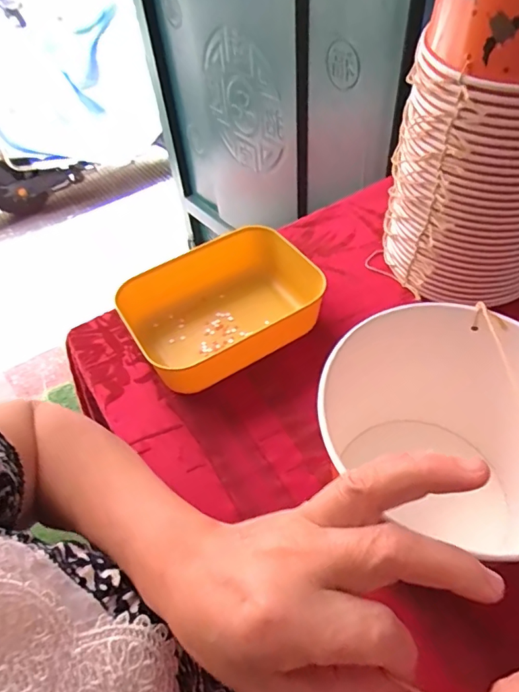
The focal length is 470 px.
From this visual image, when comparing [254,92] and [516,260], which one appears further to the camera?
[254,92]

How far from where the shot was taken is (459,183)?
0.412m

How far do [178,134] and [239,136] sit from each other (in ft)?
1.055

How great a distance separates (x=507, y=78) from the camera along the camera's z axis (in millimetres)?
343

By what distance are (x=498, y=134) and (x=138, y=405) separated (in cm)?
39.1

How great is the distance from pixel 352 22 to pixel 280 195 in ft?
1.816

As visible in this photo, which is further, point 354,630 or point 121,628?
point 121,628

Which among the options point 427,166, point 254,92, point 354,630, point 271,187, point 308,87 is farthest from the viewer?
point 271,187

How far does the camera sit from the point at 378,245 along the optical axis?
0.597 metres

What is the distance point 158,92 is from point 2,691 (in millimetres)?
1308

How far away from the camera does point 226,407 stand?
0.446m

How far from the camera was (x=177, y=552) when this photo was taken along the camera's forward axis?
24.7 cm

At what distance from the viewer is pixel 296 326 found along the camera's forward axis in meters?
0.463

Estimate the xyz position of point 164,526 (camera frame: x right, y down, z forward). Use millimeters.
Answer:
(-54, 102, 267)

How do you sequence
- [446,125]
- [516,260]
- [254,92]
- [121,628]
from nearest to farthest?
[121,628] < [446,125] < [516,260] < [254,92]

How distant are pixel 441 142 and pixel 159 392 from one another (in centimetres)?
33.9

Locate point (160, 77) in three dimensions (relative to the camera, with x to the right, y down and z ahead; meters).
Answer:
(-0.243, -0.658, 1.160)

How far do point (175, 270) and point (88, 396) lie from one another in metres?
0.187

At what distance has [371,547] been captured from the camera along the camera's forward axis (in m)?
0.186

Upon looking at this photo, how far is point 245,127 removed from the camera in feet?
3.270

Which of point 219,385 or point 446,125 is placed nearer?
point 446,125

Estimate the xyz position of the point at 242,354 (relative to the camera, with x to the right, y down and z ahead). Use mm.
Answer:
(-17, 8, 442)

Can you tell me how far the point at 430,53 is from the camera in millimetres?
400
